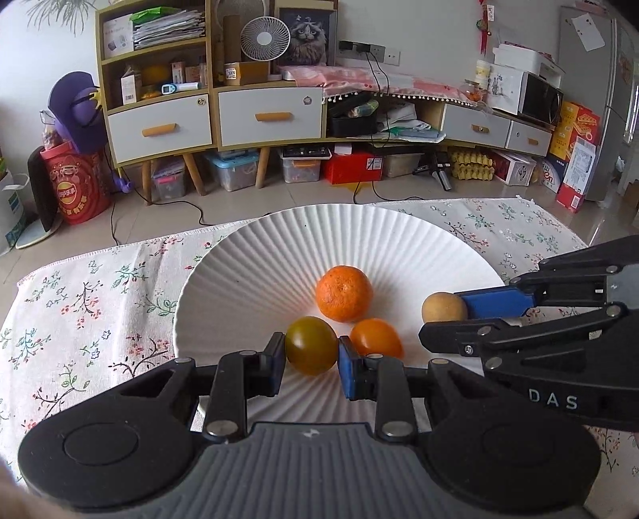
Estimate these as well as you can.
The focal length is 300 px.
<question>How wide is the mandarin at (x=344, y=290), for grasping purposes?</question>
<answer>Something like 0.036 metres.</answer>
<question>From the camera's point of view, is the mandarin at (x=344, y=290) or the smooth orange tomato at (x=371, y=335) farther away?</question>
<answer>The mandarin is more distant.</answer>
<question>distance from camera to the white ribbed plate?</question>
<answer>I'd estimate 0.200 metres.</answer>
